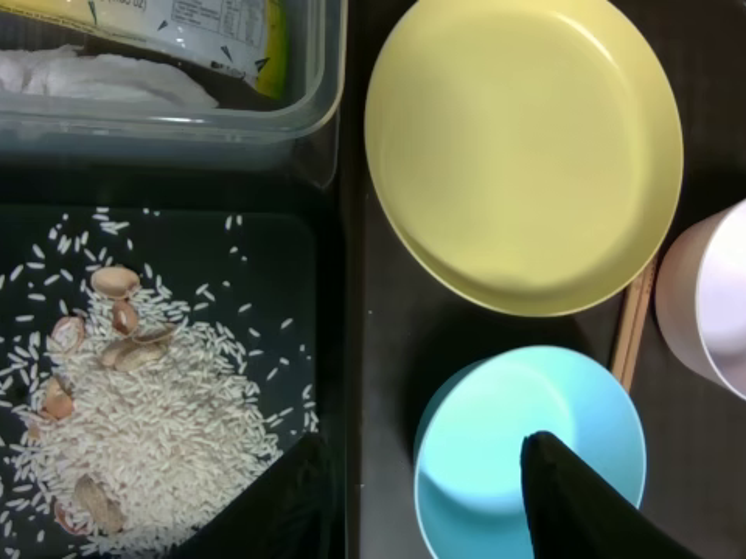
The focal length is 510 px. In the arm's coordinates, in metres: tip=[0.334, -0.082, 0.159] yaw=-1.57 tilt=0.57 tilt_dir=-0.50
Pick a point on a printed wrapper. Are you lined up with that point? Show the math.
Printed wrapper: at (188, 24)
Going straight down, the gripper lands at: (322, 359)
Gap right in the picture ≈ -0.065 m
Gap up in the picture ≈ 0.152 m
Picture right, in the arm's axes = (cos(yaw), sin(yaw)) = (cos(-1.57), sin(-1.57)) = (0.001, -1.000)
Picture up, in the arm's axes = (-sin(yaw), cos(yaw)) = (1.000, 0.001)
Move = gap right × picture right + gap up × picture up = -0.065 × (0.001, -1.000) + 0.152 × (1.000, 0.001) = (0.152, 0.065) m
Target = tip + move = (0.334, -0.082) + (0.152, 0.065) = (0.486, -0.017) m
Distance to move = √(0.152² + 0.065²) = 0.165 m
Lined up (within 0.02 m)? 0.165 ≥ 0.02, so no
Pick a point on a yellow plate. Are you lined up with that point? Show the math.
Yellow plate: at (521, 148)
Going straight down, the gripper lands at: (322, 359)
Gap right in the picture ≈ 0.107 m
Gap up in the picture ≈ 0.117 m
Picture right, in the arm's axes = (cos(yaw), sin(yaw)) = (cos(-1.57), sin(-1.57)) = (0.001, -1.000)
Picture up, in the arm's axes = (-sin(yaw), cos(yaw)) = (1.000, 0.001)
Move = gap right × picture right + gap up × picture up = 0.107 × (0.001, -1.000) + 0.117 × (1.000, 0.001) = (0.117, -0.107) m
Target = tip + move = (0.334, -0.082) + (0.117, -0.107) = (0.451, -0.189) m
Distance to move = √(0.117² + (-0.107)²) = 0.159 m
Lined up (within 0.02 m)? 0.159 ≥ 0.02, so no
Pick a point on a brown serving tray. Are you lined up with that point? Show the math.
Brown serving tray: at (375, 357)
Going straight down, the gripper lands at: (322, 359)
Gap right in the picture ≈ 0.027 m
Gap up in the picture ≈ 0.000 m
Picture right, in the arm's axes = (cos(yaw), sin(yaw)) = (cos(-1.57), sin(-1.57)) = (0.001, -1.000)
Picture up, in the arm's axes = (-sin(yaw), cos(yaw)) = (1.000, 0.001)
Move = gap right × picture right + gap up × picture up = 0.027 × (0.001, -1.000) + 0.000 × (1.000, 0.001) = (0.000, -0.027) m
Target = tip + move = (0.334, -0.082) + (0.000, -0.027) = (0.334, -0.109) m
Distance to move = √(0.000² + (-0.027)²) = 0.027 m
Lined up (within 0.02 m)? 0.027 ≥ 0.02, so no
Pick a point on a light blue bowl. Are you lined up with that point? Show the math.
Light blue bowl: at (498, 420)
Going straight down, the gripper lands at: (322, 359)
Gap right in the picture ≈ 0.095 m
Gap up in the picture ≈ -0.035 m
Picture right, in the arm's axes = (cos(yaw), sin(yaw)) = (cos(-1.57), sin(-1.57)) = (0.001, -1.000)
Picture up, in the arm's axes = (-sin(yaw), cos(yaw)) = (1.000, 0.001)
Move = gap right × picture right + gap up × picture up = 0.095 × (0.001, -1.000) + (-0.035) × (1.000, 0.001) = (-0.035, -0.095) m
Target = tip + move = (0.334, -0.082) + (-0.035, -0.095) = (0.299, -0.177) m
Distance to move = √((-0.035)² + (-0.095)²) = 0.101 m
Lined up (within 0.02 m)? 0.101 ≥ 0.02, so no
